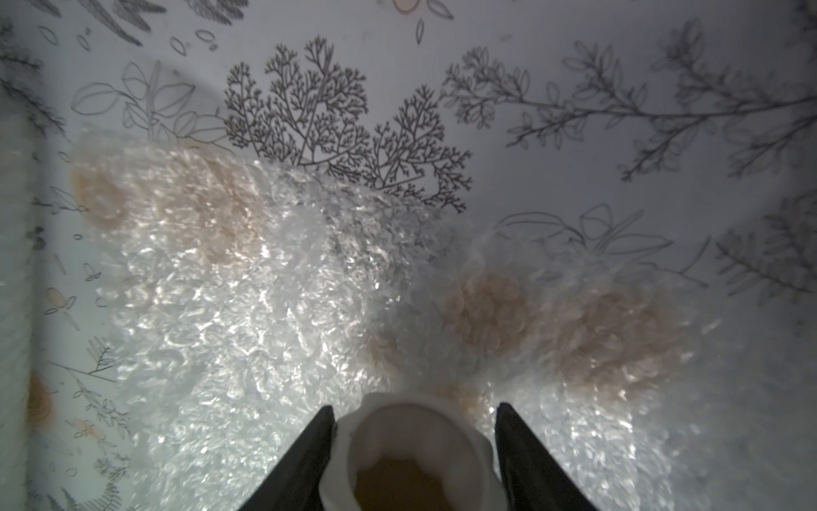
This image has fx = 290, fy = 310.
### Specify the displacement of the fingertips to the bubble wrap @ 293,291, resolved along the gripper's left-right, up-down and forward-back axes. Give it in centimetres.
4.5 centimetres left, 2.9 centimetres up, 2.8 centimetres forward

